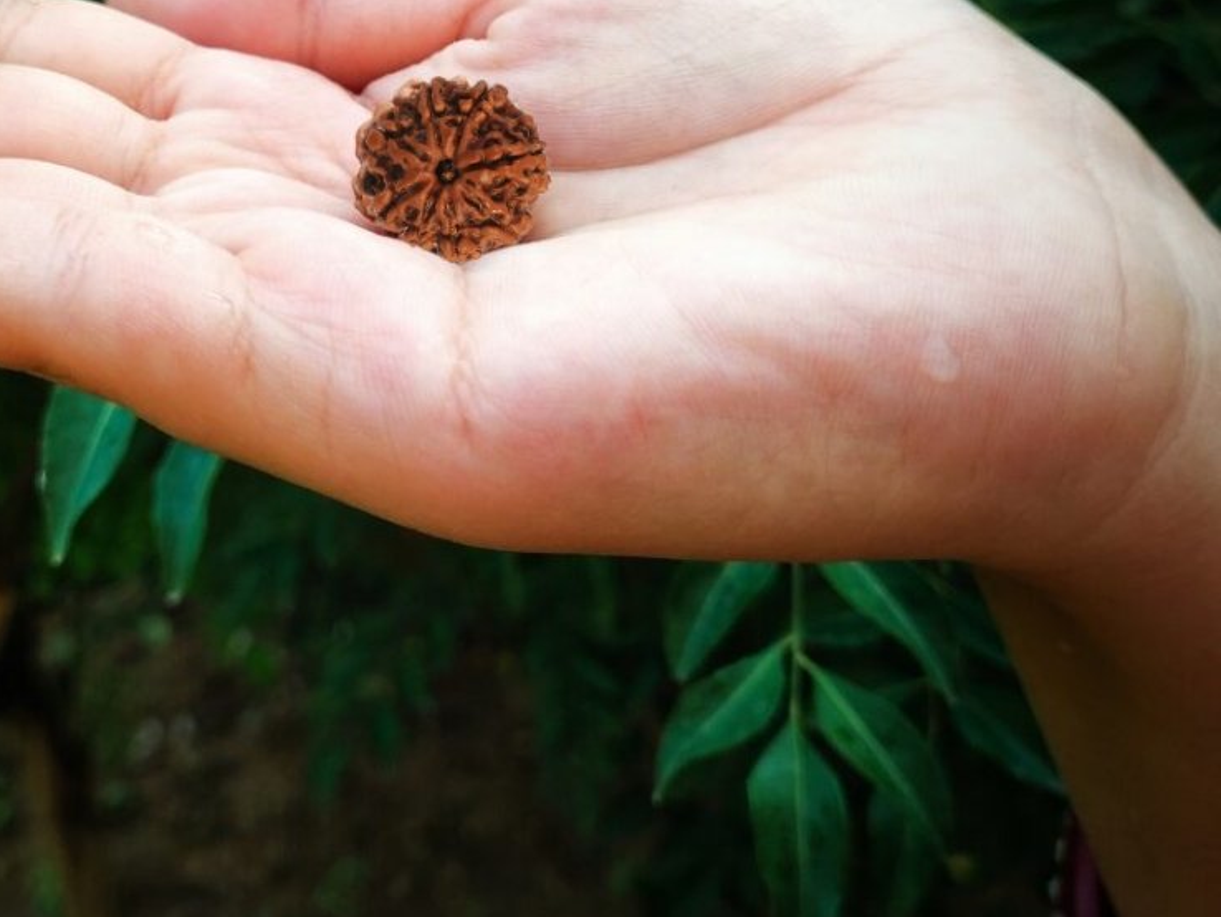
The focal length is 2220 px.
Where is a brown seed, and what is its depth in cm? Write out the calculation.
Pixel: (452, 166)
Edge pixels: (356, 151), (550, 182)
Span in pixels = √((550 − 356)² + (182 − 151)²) = 196 px
Real span ≈ 1.9 cm
Distance from the camera = focal length × real span / span in pixels = 2220 × 1.9 / 196 = 21.5 cm
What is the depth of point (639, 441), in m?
0.178
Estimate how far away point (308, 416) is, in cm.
18.3
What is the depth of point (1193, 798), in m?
0.192
